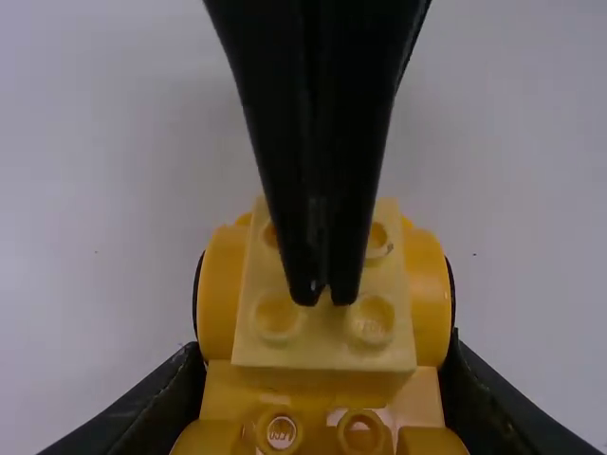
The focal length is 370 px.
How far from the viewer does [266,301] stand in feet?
0.234

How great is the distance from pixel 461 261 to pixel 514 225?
0.024 meters

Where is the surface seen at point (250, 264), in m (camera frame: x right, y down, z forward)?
(-0.012, 0.007, 0.076)

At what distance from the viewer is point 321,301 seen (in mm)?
70

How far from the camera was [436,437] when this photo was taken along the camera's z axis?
0.222ft

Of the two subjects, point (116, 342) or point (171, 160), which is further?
point (171, 160)

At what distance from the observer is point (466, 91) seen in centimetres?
15.5

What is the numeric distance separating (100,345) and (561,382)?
124 millimetres

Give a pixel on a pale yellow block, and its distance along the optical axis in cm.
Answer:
(322, 327), 6.9 cm

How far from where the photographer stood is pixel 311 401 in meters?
0.074

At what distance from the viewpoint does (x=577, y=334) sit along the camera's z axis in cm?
10.3

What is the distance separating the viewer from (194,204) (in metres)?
0.126

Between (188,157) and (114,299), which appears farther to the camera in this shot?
(188,157)

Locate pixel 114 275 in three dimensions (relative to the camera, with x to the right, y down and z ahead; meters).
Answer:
(-0.060, 0.013, 0.112)

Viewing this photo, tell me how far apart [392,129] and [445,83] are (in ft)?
0.124

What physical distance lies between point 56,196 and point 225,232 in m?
0.078

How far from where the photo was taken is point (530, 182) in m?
0.130

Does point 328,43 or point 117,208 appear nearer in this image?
point 328,43
